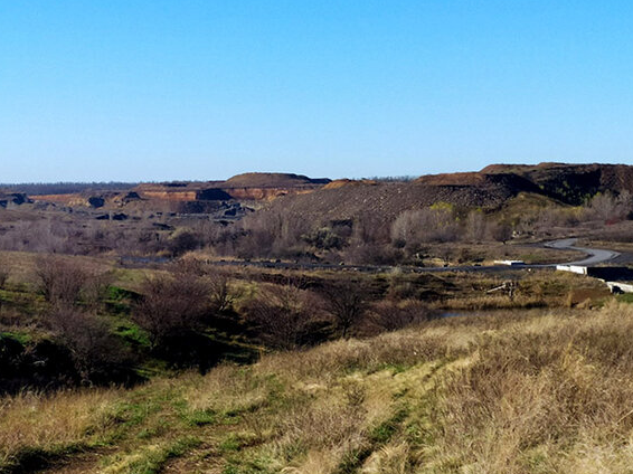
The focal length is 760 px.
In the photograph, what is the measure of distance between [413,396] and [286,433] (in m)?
2.94

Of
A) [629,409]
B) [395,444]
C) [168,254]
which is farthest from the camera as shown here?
[168,254]

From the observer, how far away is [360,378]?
1702 centimetres

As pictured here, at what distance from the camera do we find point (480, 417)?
983cm

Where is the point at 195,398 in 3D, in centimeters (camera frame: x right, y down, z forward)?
(-269, 357, 1714)

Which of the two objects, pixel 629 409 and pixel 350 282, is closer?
pixel 629 409

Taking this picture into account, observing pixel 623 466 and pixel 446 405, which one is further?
pixel 446 405

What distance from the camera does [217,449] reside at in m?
11.9

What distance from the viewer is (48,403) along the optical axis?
1794 centimetres

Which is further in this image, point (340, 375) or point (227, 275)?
point (227, 275)

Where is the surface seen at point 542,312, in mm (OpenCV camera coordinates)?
(10906, 3610, 36660)

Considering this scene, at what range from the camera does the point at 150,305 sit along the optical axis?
4076 cm

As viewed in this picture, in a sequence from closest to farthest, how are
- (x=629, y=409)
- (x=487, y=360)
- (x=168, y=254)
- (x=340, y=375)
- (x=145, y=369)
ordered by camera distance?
1. (x=629, y=409)
2. (x=487, y=360)
3. (x=340, y=375)
4. (x=145, y=369)
5. (x=168, y=254)

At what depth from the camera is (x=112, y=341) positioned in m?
36.8

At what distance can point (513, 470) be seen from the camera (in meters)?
7.66

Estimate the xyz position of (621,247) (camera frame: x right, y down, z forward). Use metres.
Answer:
(31.92, 1.09, 79.12)

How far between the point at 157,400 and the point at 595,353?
9.71 m

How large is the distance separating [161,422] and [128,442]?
1.49m

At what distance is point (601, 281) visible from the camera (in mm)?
52603

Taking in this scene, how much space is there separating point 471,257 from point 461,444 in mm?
64509

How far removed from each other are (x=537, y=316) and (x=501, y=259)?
40621 millimetres

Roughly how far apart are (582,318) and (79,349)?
22137 mm

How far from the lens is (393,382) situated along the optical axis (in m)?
15.5
